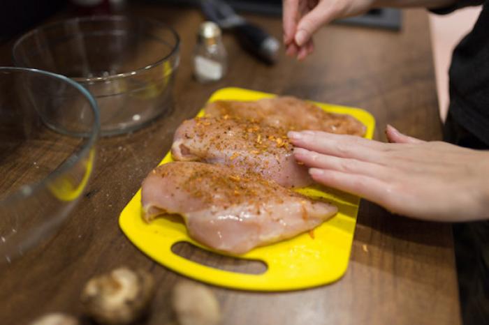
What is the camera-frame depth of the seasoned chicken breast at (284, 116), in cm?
66.4
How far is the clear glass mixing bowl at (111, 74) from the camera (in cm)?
75.9
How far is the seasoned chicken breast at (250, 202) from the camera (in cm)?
53.7
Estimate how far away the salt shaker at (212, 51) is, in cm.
76.7
